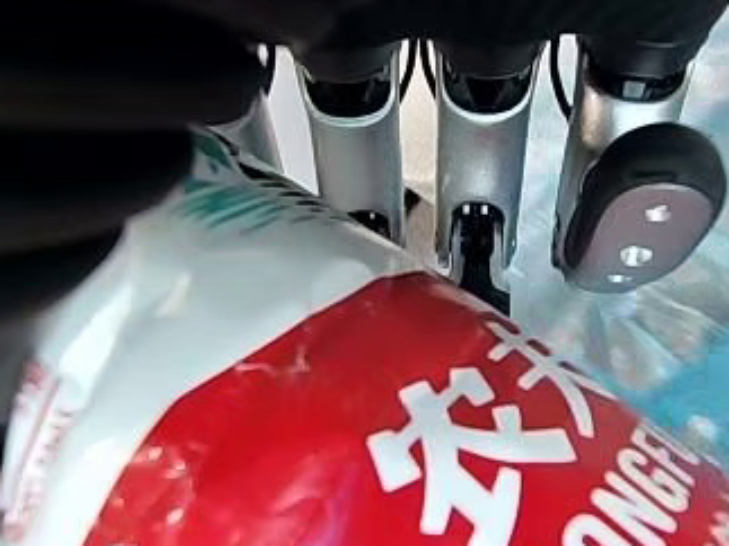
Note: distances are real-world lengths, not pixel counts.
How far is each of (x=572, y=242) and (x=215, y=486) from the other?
0.235ft

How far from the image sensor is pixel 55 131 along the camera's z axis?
60mm

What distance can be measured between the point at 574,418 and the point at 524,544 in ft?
0.055

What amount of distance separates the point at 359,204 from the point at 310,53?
0.042 metres

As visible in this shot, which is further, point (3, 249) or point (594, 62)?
point (594, 62)

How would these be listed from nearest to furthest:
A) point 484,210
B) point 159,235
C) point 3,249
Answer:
point 3,249 → point 159,235 → point 484,210

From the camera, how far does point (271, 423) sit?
7.5 cm

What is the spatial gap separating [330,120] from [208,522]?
0.075 metres

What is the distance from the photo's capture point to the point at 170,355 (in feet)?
0.263

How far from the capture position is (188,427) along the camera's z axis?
76 mm

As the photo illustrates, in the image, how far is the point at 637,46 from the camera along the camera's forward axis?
3.34 inches

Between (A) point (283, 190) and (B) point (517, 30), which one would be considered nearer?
(B) point (517, 30)

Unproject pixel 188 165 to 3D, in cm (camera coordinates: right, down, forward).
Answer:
(-1.9, -1.1, 7.4)

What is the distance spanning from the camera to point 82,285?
0.075 m

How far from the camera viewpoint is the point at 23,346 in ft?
0.247

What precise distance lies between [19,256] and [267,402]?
28mm

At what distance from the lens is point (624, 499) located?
0.232 ft

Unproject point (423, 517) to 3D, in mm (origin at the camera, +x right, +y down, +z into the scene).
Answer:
(6, 25, 69)

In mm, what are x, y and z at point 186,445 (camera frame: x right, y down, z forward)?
(-19, 18, 74)

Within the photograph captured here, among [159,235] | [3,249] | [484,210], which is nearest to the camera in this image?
[3,249]

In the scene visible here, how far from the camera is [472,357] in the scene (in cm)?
8.2

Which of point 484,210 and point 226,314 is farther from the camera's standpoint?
point 484,210
